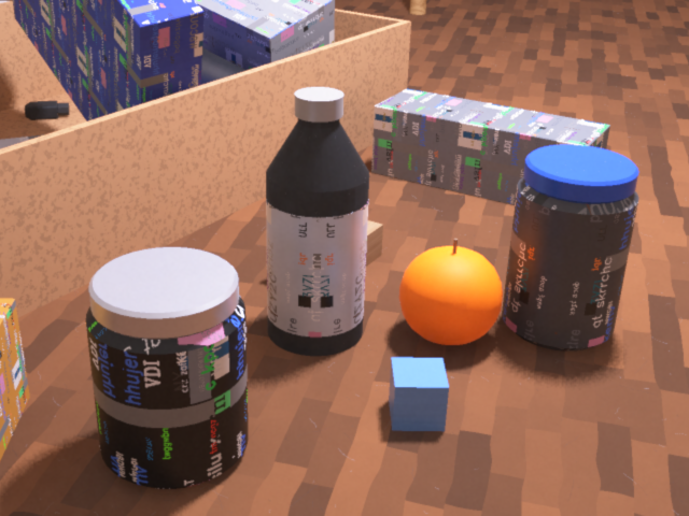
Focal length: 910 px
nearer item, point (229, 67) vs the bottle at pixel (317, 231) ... The bottle at pixel (317, 231).
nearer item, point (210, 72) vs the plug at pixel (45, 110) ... Point (210, 72).
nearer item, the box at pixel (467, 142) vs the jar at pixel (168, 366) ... The jar.
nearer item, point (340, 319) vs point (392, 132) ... Point (340, 319).
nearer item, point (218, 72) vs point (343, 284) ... Point (343, 284).
